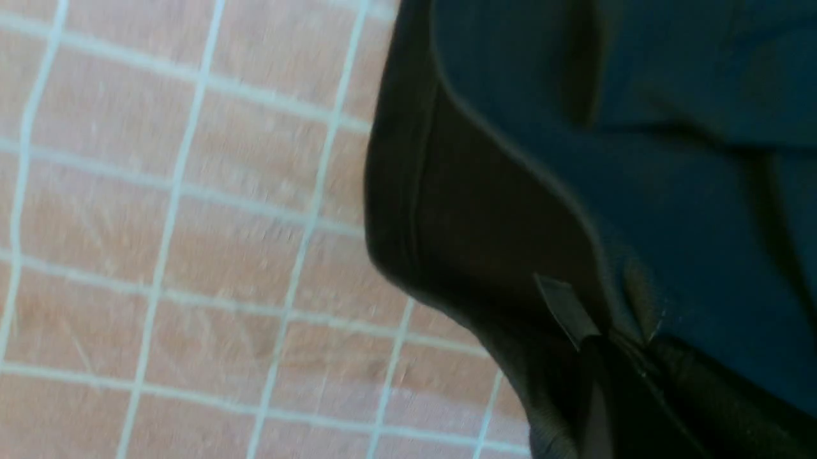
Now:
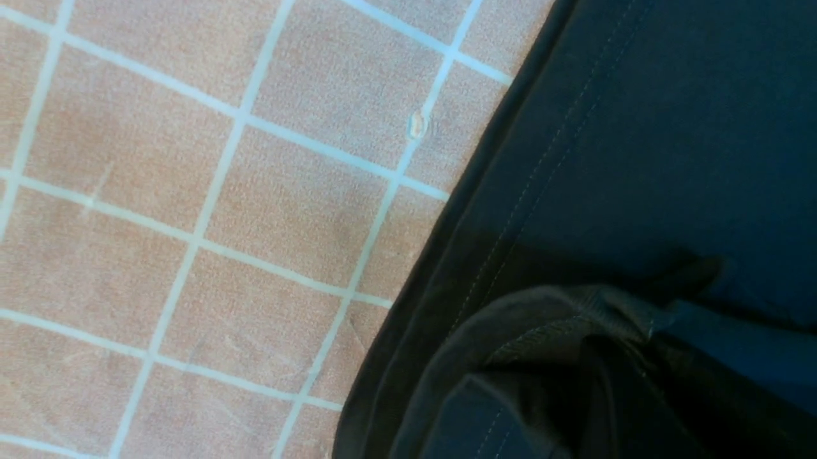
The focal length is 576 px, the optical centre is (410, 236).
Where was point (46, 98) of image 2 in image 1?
out of view
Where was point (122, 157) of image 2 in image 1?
out of view
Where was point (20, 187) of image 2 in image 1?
out of view
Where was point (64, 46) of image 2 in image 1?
out of view
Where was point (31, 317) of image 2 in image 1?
out of view
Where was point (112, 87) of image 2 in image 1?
out of view
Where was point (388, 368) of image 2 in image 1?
on the gripper
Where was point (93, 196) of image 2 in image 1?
out of view
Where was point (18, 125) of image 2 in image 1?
out of view
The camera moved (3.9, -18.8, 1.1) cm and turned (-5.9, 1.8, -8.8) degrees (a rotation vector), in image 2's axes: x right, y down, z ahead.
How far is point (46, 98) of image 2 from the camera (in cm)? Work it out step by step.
Match in image 1: out of view, so can't triangulate
Depth ≈ 14.6 cm
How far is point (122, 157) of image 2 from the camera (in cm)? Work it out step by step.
Match in image 1: out of view, so can't triangulate
Depth ≈ 15.3 cm
